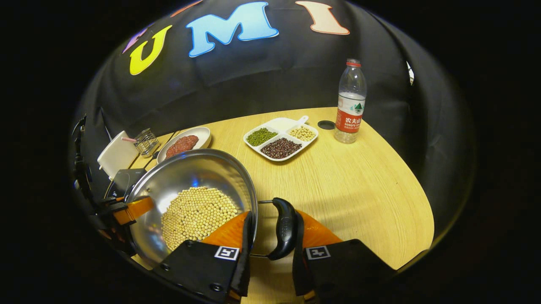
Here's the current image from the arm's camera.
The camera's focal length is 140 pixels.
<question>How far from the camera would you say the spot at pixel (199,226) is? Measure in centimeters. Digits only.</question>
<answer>16.9</answer>
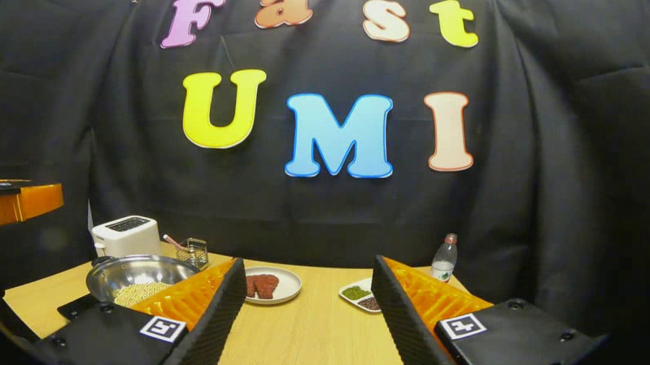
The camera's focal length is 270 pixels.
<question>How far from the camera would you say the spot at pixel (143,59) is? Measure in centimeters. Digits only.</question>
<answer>79.6</answer>
